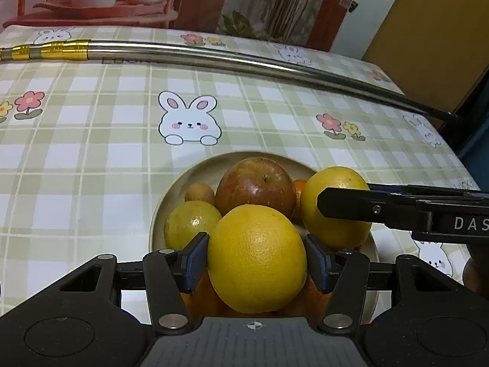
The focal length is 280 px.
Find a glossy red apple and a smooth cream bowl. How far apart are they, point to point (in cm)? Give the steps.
Glossy red apple: at (257, 187), depth ~ 19.0 cm
Smooth cream bowl: at (171, 197), depth ~ 20.4 cm
Gap across the image ~ 6.6 cm
Depth gap = 20.4 - 19.0 = 1.4 cm
Straight-line distance = sqrt(gap across the image**2 + depth gap**2) = sqrt(6.6**2 + 1.4**2) = 6.7 cm
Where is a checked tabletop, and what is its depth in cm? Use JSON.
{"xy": [73, 152], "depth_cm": 22.3}
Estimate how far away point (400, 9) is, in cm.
58.7
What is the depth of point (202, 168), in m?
0.235
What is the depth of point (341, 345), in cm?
5.0
